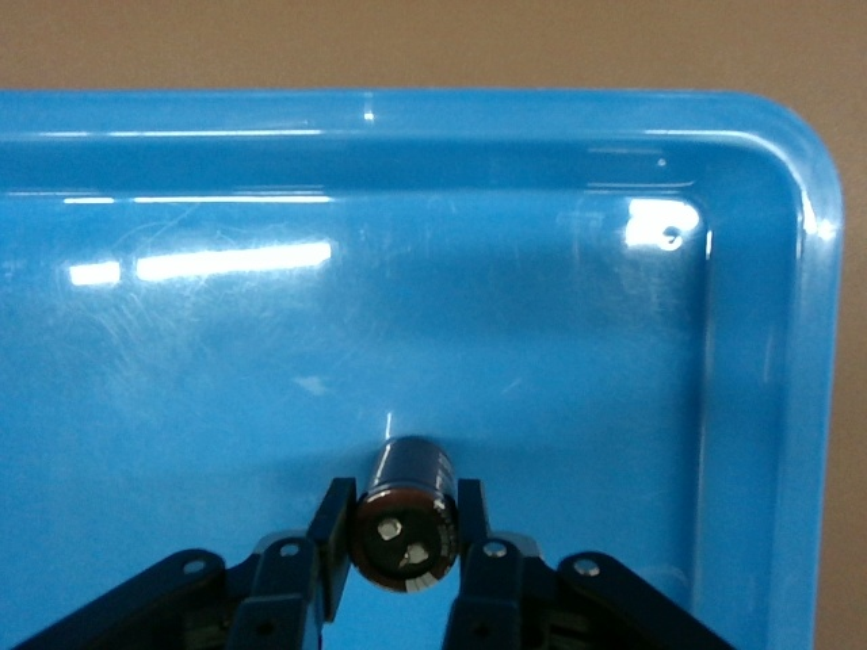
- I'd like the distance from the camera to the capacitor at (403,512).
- Approximately 13.9 cm.
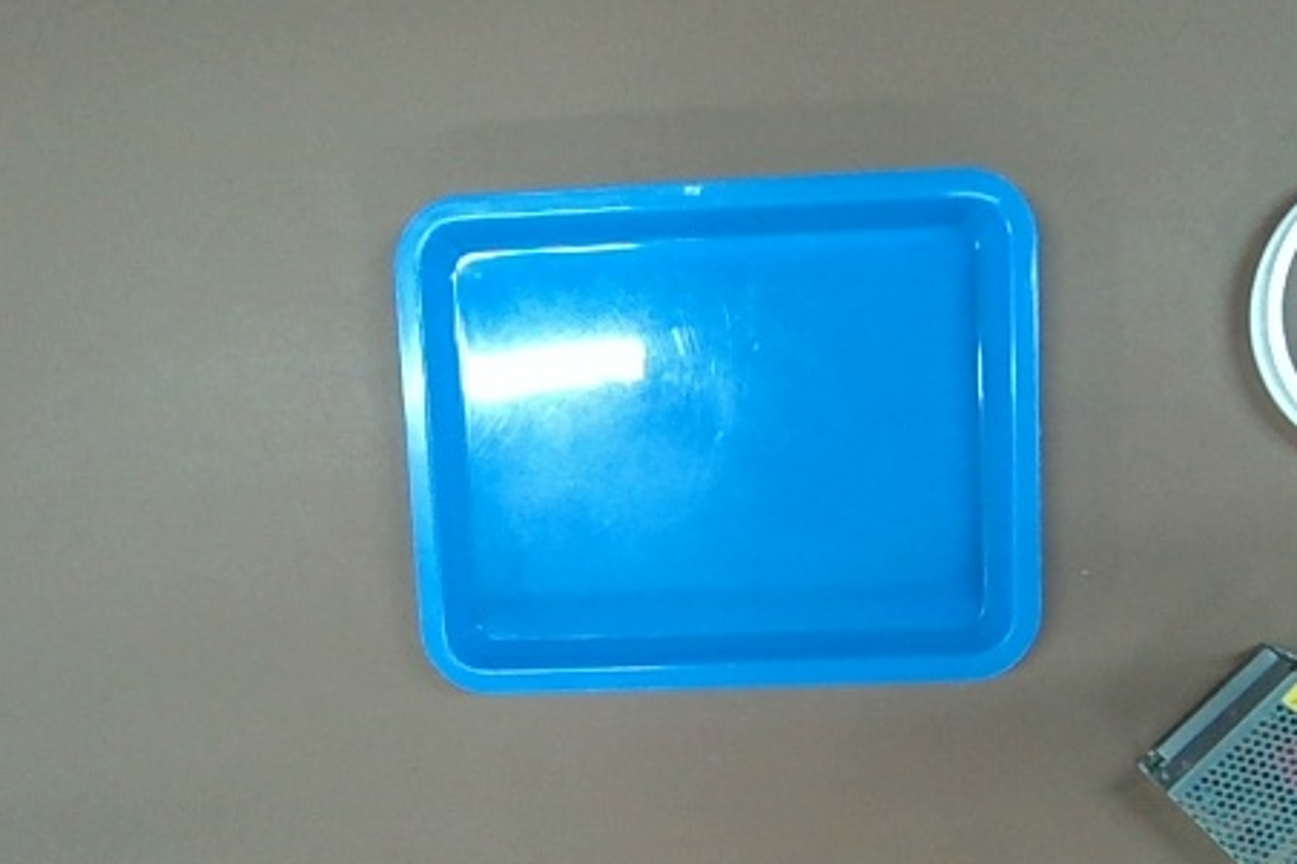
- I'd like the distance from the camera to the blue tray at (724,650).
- Approximately 61.7 cm.
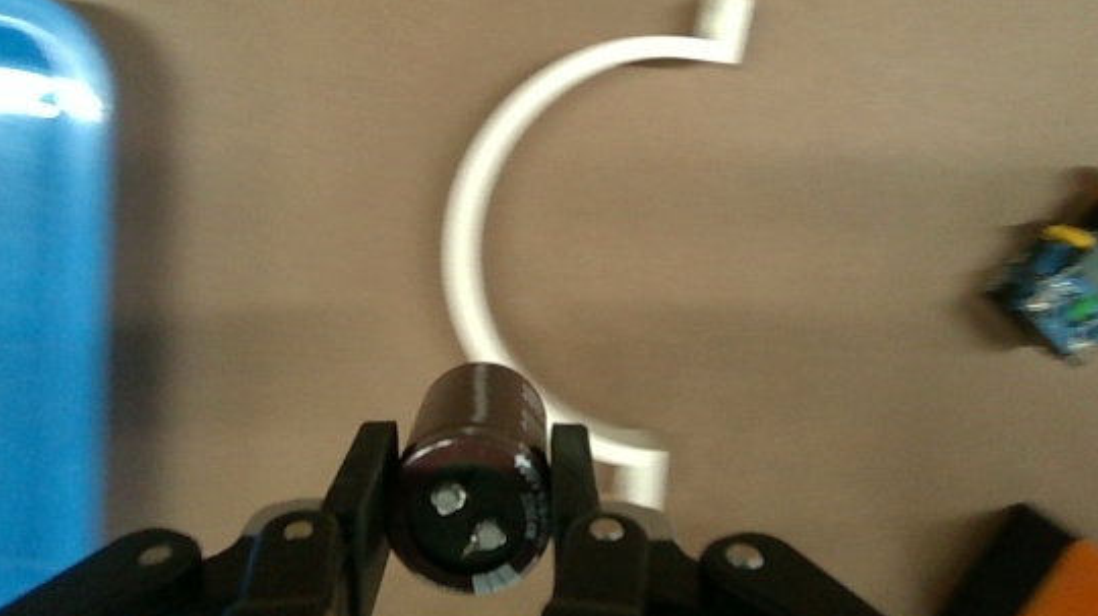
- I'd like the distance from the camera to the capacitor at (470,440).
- Approximately 13.9 cm.
